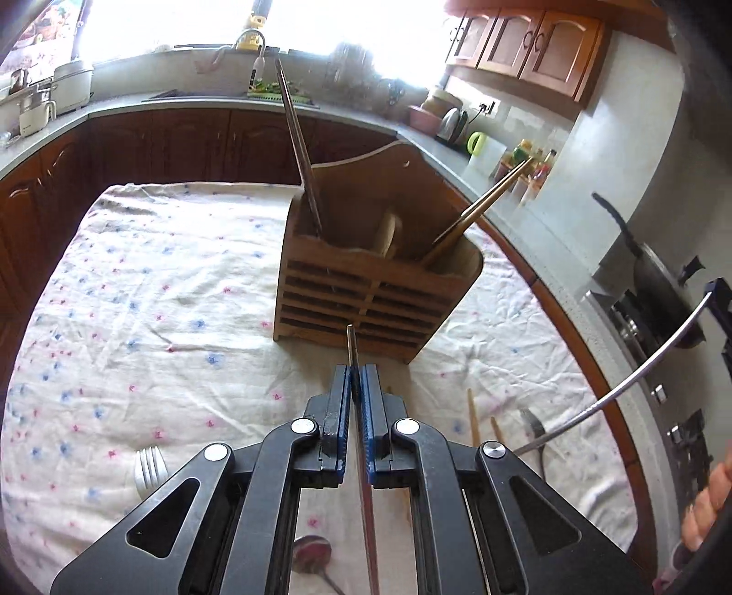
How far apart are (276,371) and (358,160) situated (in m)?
0.188

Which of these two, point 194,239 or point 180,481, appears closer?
point 180,481

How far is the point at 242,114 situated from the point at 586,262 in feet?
4.354

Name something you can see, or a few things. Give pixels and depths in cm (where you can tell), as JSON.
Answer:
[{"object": "flowered cloth", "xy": [151, 293], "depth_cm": 24.1}, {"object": "wooden utensil holder", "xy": [380, 279], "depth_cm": 20.5}, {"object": "thin metal chopstick", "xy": [351, 343]}]

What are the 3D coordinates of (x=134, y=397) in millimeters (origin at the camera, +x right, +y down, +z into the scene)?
(-177, 79, 169)

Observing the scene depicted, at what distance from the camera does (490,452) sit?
62mm

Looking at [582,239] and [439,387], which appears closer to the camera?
[439,387]

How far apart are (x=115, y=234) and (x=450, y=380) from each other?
1.528ft

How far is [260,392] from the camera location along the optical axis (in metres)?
0.216

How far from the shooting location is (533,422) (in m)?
0.268

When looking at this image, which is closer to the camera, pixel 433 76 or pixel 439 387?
pixel 439 387

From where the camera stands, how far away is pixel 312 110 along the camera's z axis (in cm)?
95.7

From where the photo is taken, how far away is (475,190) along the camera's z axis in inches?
28.05

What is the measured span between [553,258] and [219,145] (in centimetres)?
124.0

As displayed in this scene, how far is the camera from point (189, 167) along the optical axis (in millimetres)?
983

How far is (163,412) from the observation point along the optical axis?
0.566 feet

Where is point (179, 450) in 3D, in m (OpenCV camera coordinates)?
(-0.127, 0.111, 0.158)

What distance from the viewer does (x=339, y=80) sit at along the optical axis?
1.147 metres
